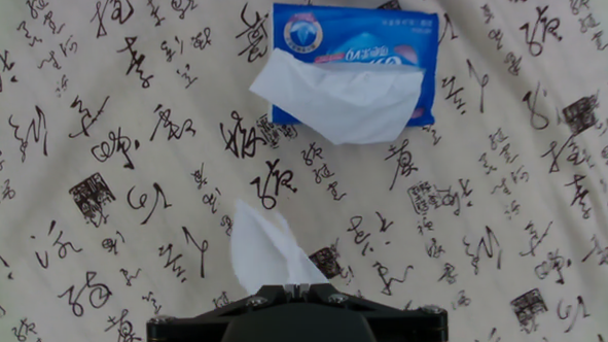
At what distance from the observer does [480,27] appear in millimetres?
418

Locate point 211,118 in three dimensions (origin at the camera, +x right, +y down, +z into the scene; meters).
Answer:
(-0.082, -0.046, 0.410)

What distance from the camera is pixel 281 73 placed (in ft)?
1.132

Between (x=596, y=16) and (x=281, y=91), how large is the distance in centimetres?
31.4

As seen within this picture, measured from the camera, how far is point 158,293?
420 mm

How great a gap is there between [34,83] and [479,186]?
0.404 metres

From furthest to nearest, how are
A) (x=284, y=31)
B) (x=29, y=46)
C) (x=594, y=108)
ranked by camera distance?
(x=594, y=108)
(x=29, y=46)
(x=284, y=31)

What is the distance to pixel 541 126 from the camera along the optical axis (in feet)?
1.429

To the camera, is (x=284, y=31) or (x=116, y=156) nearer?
(x=284, y=31)

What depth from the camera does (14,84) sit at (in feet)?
1.274

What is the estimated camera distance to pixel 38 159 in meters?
0.393

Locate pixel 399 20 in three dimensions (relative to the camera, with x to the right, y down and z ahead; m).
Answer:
(0.076, -0.119, 0.370)

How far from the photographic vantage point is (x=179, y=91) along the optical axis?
15.91 inches

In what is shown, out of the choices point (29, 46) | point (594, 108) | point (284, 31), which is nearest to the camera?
point (284, 31)

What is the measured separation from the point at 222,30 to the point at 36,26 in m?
0.152

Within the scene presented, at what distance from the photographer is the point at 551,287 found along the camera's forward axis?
0.456 metres

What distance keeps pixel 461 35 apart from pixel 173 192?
0.967 ft

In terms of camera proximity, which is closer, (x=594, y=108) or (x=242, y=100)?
(x=242, y=100)

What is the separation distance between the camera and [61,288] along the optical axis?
411 millimetres

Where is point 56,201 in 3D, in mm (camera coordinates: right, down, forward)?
(-214, 26, 401)

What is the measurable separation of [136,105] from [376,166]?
0.219 metres

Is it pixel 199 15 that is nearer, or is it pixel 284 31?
pixel 284 31

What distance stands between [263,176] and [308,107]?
0.308 ft
